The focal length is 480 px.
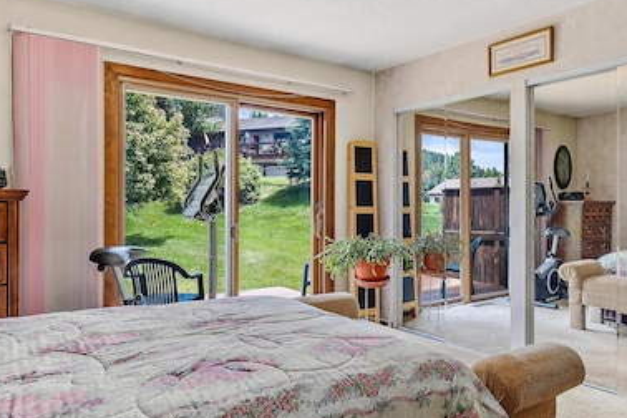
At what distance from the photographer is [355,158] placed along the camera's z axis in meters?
4.94

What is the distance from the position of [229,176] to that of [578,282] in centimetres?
289

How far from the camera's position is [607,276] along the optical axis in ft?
10.8

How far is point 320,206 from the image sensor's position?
489 cm

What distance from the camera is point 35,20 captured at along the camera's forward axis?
10.8ft

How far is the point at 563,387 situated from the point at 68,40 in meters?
3.54

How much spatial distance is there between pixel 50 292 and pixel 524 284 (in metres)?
3.44

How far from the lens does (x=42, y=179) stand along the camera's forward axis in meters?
3.25

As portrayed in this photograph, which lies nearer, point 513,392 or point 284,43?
point 513,392

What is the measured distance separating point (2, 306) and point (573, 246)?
370cm

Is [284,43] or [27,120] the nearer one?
[27,120]

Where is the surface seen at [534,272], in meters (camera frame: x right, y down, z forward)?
(1.74, 0.50, 3.75)

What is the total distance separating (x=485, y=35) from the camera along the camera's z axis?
3961 mm

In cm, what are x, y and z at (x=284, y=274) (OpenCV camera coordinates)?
(-28, 64, 474)

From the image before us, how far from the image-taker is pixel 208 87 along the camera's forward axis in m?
4.10

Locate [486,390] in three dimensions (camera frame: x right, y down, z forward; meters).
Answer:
(0.57, 0.60, 1.58)

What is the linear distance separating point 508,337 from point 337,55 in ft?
9.54

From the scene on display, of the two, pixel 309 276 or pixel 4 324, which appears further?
pixel 309 276

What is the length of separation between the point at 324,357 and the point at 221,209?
9.61 ft

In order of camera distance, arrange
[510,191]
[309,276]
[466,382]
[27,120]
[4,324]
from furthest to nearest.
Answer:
1. [309,276]
2. [510,191]
3. [27,120]
4. [4,324]
5. [466,382]

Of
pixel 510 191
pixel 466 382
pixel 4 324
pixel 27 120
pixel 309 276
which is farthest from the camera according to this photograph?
pixel 309 276

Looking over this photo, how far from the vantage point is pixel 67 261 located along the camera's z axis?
10.9 ft

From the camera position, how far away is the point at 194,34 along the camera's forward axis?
3.96 m
